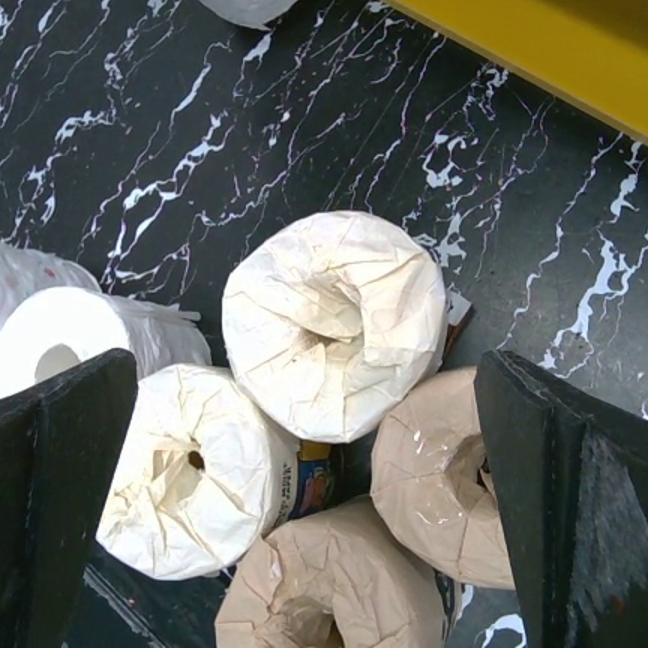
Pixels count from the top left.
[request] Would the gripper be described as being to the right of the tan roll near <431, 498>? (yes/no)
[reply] No
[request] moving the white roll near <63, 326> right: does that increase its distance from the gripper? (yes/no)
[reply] No
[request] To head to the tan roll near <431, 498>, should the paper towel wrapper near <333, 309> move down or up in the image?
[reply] Down
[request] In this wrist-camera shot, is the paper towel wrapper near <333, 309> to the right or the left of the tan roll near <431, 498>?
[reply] Left
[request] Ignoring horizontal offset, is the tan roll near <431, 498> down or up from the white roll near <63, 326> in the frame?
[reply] Down
